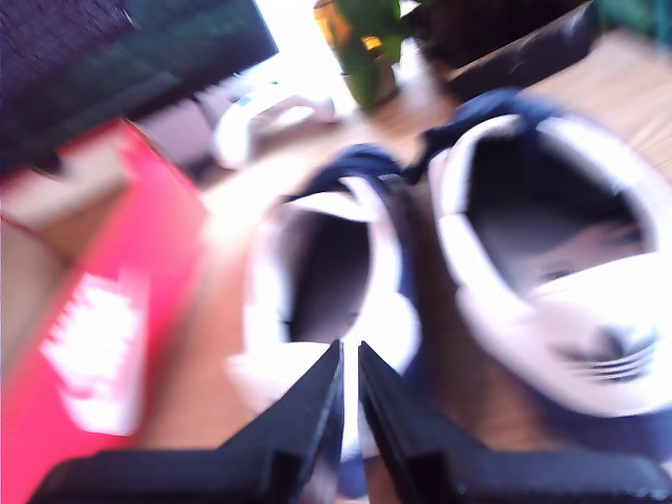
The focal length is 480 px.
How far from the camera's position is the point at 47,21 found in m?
0.398

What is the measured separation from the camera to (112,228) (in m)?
0.354

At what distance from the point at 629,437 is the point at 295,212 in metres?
0.164

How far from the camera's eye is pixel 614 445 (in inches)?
6.11

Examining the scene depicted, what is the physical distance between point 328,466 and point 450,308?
186 mm

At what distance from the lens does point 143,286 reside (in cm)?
36.3

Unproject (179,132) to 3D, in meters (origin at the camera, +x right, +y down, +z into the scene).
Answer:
(-0.216, -0.158, 0.633)

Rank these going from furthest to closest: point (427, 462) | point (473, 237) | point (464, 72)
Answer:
point (464, 72) → point (473, 237) → point (427, 462)

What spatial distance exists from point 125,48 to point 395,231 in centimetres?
33.6

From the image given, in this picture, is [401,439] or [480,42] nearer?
[401,439]

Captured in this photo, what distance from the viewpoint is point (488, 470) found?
5.4cm

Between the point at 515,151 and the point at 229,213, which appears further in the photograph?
the point at 229,213

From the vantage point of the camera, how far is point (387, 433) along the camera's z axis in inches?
3.31

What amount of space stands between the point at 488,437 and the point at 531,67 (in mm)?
309

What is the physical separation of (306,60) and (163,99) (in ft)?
0.630

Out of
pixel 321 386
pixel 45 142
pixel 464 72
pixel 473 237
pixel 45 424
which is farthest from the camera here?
pixel 45 142

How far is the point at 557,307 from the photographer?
0.140 m

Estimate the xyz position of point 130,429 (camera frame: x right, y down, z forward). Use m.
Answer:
(-0.139, 0.117, 0.316)

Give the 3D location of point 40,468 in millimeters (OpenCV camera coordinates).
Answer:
(-159, 115, 252)

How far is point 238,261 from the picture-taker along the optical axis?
419 millimetres

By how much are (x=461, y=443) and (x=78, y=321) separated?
0.291 meters

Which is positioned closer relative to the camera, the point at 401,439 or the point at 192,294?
the point at 401,439

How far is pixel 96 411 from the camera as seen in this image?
295 mm
